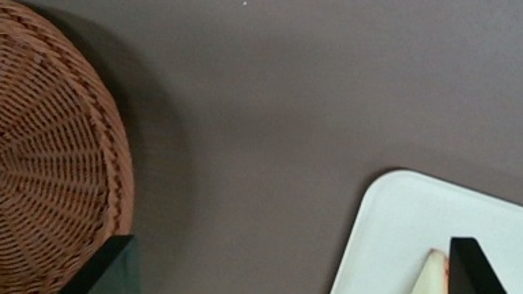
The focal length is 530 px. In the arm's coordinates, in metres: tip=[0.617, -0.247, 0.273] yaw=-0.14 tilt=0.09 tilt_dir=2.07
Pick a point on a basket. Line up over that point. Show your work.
Basket: pixel (17, 178)
Spot straight below the gripper: (337, 106)
Offset right in the image ≈ -0.264 m
Offset up in the image ≈ -0.056 m
Image right, in the arm's axes = (cos(yaw), sin(yaw)) = (cos(-0.14), sin(-0.14)) = (0.990, -0.140)
Image up, in the arm's axes = (-sin(yaw), cos(yaw)) = (0.140, 0.990)
Move = offset right × image right + offset up × image up = -0.264 × (0.990, -0.140) + (-0.056) × (0.140, 0.990) = (-0.269, -0.018) m
Target = tip + move = (0.617, -0.247) + (-0.269, -0.018) = (0.348, -0.265) m
Distance to move = √((-0.269)² + (-0.018)²) = 0.270 m
Lined up to begin with (within 0.02 m)? 0.270 ≥ 0.02, so no
